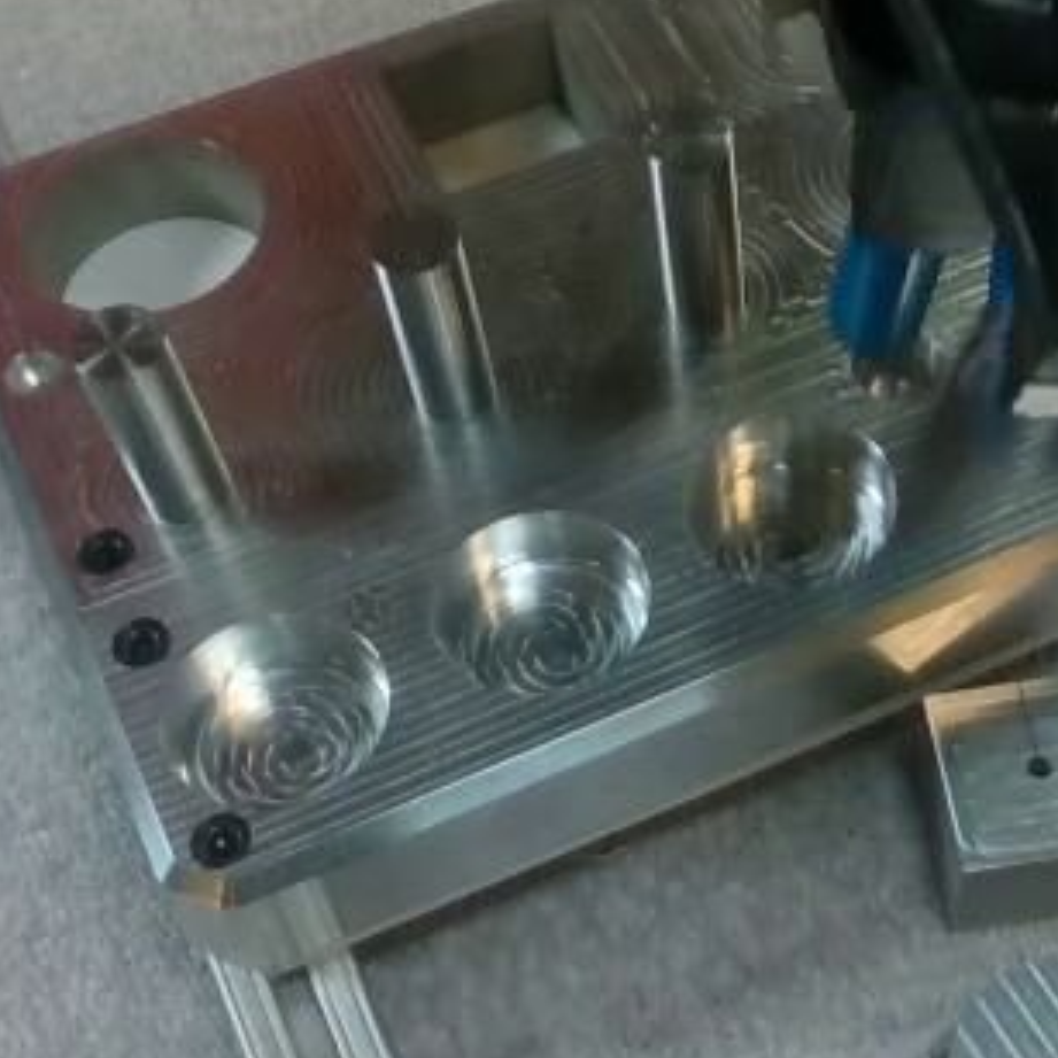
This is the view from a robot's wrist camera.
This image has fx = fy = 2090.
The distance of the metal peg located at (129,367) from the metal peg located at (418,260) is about 2 in.
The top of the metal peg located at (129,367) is 4 in above the table.
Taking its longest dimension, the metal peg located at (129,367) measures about 2 in.
